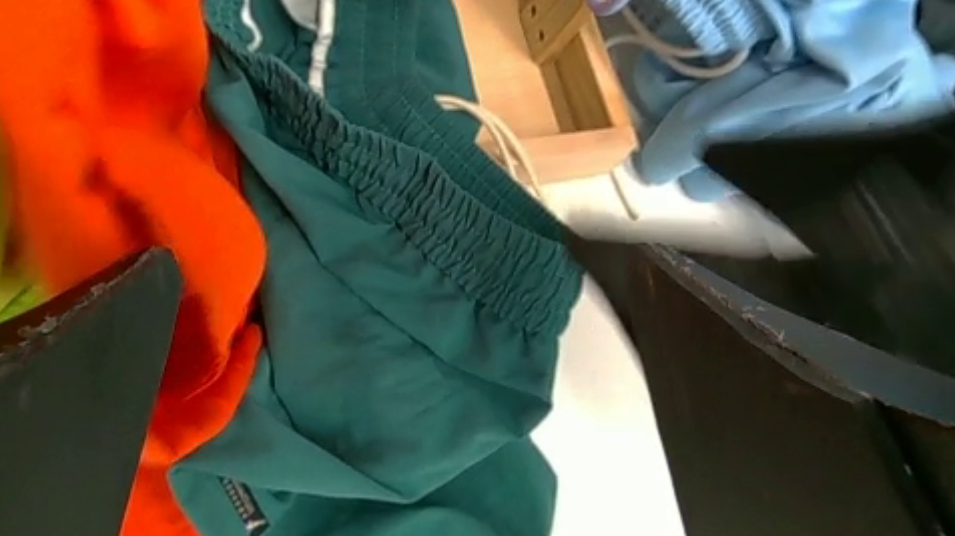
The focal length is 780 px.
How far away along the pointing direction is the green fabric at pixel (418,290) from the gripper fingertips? 11.8 centimetres
